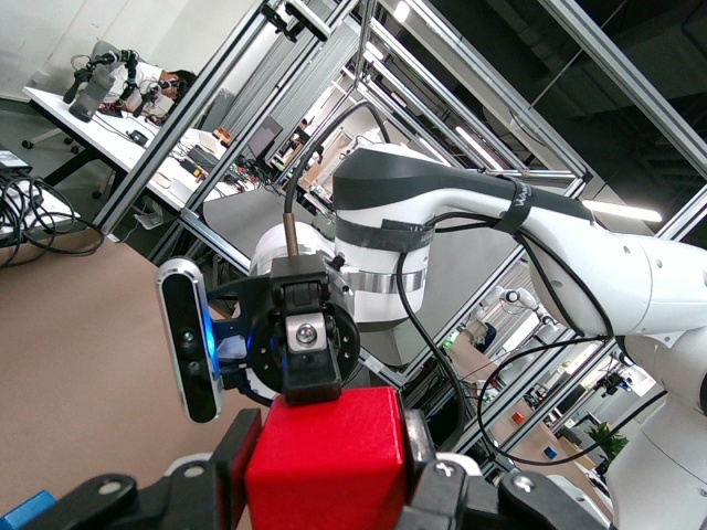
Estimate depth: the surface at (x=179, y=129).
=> 1.044 m
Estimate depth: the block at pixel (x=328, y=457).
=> 0.125 m
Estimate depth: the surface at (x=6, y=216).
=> 0.873 m
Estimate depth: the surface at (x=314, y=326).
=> 0.176 m
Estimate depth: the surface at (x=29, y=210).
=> 0.949 m
